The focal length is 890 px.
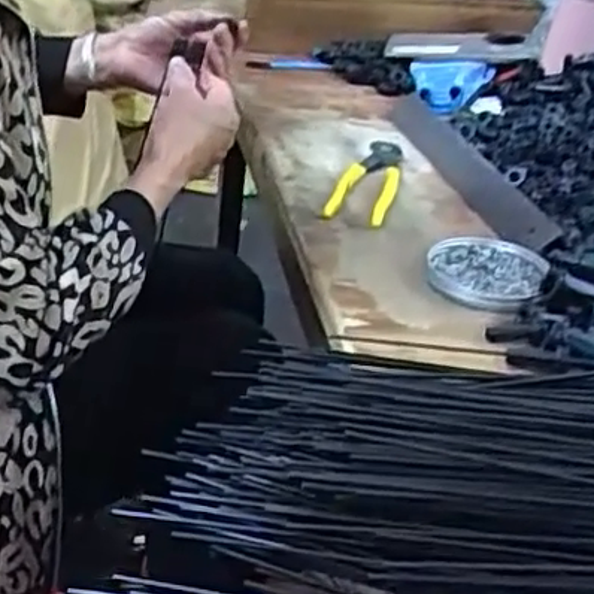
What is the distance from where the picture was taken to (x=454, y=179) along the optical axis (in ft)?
2.759

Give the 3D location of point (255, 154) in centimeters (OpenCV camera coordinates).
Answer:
(-4.1, -13.4, 86.7)

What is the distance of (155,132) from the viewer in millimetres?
764

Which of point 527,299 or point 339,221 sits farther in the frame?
point 339,221

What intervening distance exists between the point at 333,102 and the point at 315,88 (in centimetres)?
3.3

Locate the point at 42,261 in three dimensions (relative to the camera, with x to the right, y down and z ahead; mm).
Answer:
(-173, -24, 593)

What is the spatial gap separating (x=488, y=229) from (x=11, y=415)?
1.344 feet

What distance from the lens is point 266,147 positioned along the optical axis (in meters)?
0.855

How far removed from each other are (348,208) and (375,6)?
0.421 m

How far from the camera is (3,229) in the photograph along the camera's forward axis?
22.10 inches

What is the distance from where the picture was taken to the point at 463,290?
0.656m

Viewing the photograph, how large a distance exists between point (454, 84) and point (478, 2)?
15.8cm

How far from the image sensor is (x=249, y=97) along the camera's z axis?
1.006 m

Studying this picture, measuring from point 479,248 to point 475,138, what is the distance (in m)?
0.216

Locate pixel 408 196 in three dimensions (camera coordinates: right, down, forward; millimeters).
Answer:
(95, -85, 795)

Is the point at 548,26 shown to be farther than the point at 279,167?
Yes

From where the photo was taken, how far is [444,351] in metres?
0.564

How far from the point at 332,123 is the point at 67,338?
42.3 cm

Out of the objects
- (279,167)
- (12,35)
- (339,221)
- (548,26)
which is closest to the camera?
(12,35)

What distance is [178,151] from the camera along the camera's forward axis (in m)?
0.741

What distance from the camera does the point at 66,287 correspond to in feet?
1.973

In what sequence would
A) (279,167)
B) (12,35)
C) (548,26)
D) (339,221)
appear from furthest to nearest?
(548,26)
(279,167)
(339,221)
(12,35)

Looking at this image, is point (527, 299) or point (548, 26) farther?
point (548, 26)
